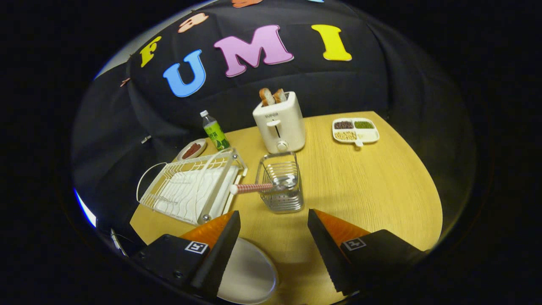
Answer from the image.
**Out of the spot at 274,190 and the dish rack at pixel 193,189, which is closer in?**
The spot at 274,190 is closest.

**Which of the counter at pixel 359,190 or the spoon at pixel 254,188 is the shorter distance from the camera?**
I'd say the spoon.

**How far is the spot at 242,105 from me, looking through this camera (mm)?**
The spot at 242,105 sits about 674 mm away.

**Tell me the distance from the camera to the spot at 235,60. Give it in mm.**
Somewhere near 501 mm.

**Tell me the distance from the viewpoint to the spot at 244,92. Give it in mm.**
It's 621 mm away.

